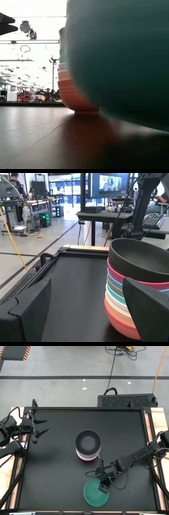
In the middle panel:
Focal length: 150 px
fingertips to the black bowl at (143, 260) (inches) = 12.0
